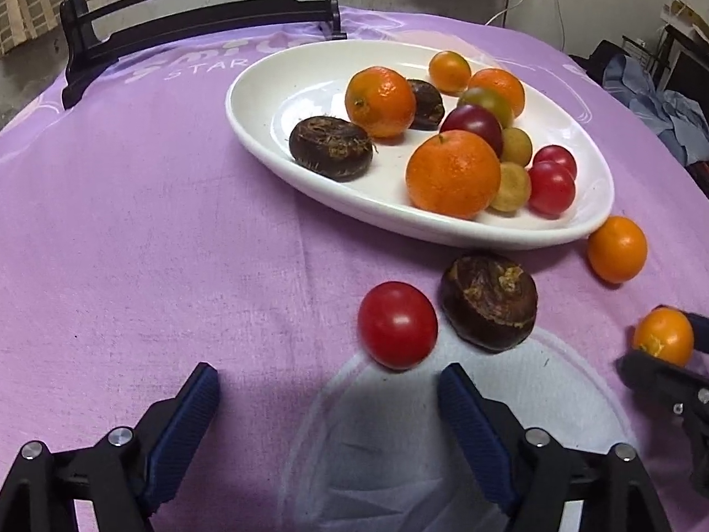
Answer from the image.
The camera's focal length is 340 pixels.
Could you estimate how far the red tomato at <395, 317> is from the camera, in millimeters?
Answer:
About 108 mm
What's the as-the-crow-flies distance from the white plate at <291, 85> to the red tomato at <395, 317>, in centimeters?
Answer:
About 20.2 cm
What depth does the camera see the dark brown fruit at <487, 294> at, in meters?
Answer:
About 0.115 m
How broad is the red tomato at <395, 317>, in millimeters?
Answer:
About 27 mm
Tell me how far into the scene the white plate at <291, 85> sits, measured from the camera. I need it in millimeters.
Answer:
About 224 mm
